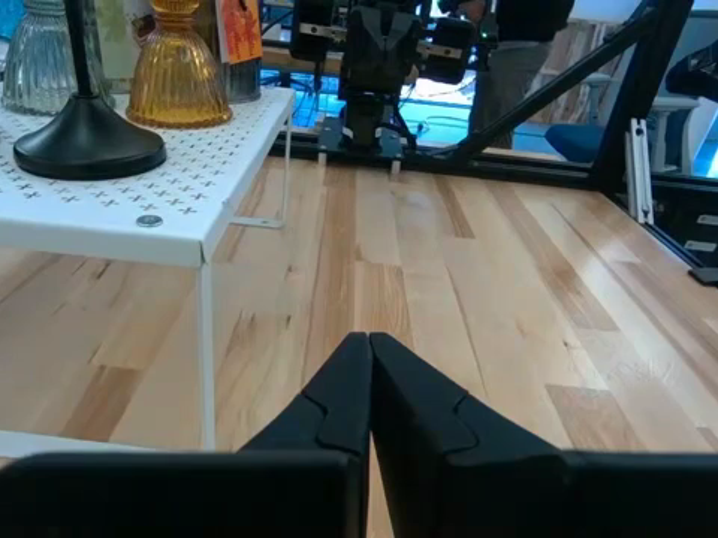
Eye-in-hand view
Is the separation between the point at (190, 351) and the camera under 170mm?
A) Yes
B) No
-> B)
Is the separation between the point at (521, 180) and the camera under 2000mm?
A) Yes
B) No
-> A)
Is the separation between the point at (521, 266) and the camera under 380mm?
A) No
B) Yes
-> A)
Is the separation between the point at (428, 298) and the camera under 200mm?
A) No
B) Yes
-> A)
Is the separation between the point at (564, 217) and the camera under 860mm?
A) Yes
B) No
-> A)
Is the separation between the point at (3, 171) and the camera under 500mm?
A) Yes
B) No
-> A)
